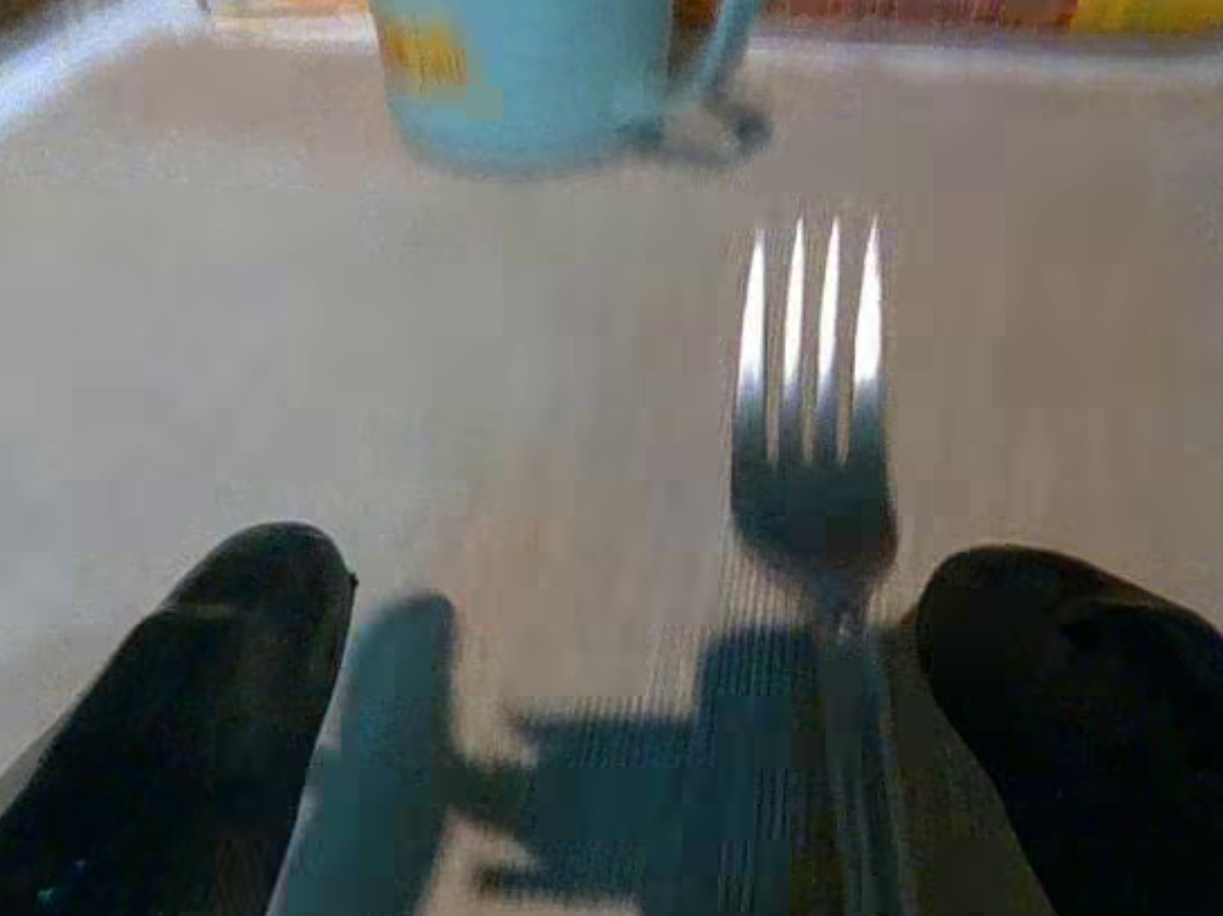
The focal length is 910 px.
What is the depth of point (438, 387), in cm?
16.7
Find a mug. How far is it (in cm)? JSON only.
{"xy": [512, 72], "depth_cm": 19.5}
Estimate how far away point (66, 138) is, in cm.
26.3
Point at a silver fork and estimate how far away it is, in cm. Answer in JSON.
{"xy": [811, 499], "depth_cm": 14.1}
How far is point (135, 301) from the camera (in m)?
0.193
